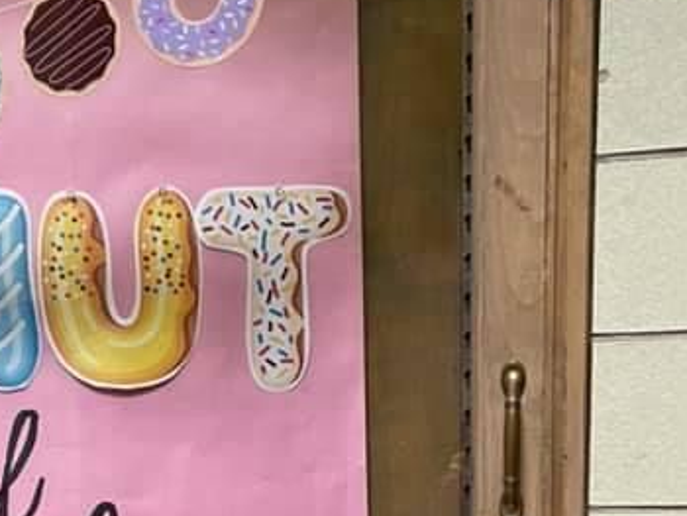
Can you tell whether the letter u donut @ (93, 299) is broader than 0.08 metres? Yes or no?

yes

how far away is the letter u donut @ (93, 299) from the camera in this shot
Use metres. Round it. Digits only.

2.4

